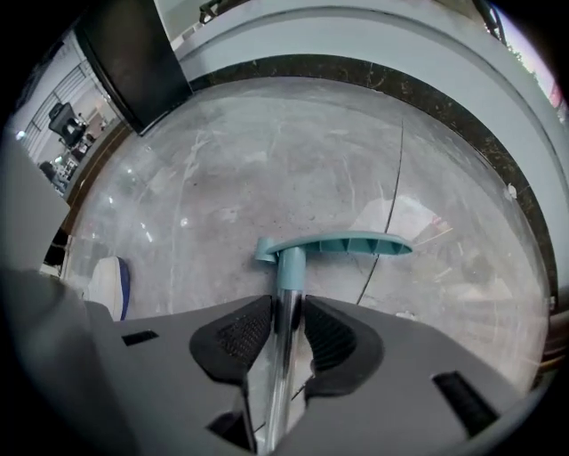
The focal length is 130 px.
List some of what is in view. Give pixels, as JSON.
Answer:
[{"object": "teal T-grip", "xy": [342, 245]}]

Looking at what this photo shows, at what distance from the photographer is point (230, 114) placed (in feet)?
0.87
